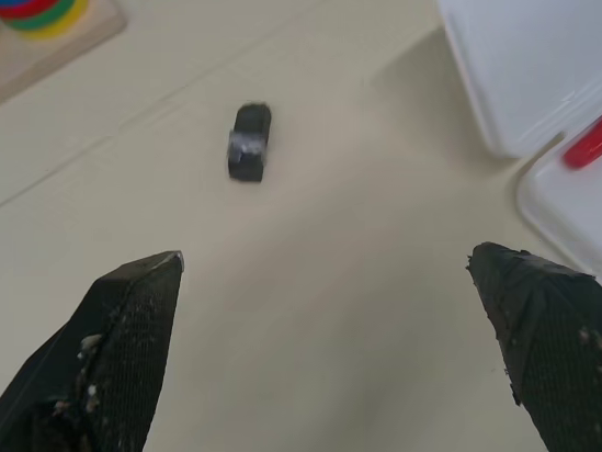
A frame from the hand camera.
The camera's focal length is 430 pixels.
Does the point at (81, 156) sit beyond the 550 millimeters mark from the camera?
no
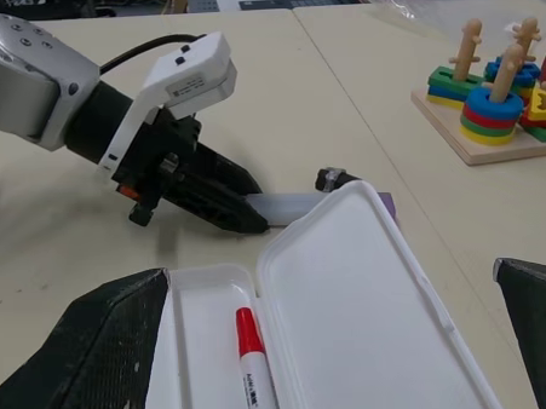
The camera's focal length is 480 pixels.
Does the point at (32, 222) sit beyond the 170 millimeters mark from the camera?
yes
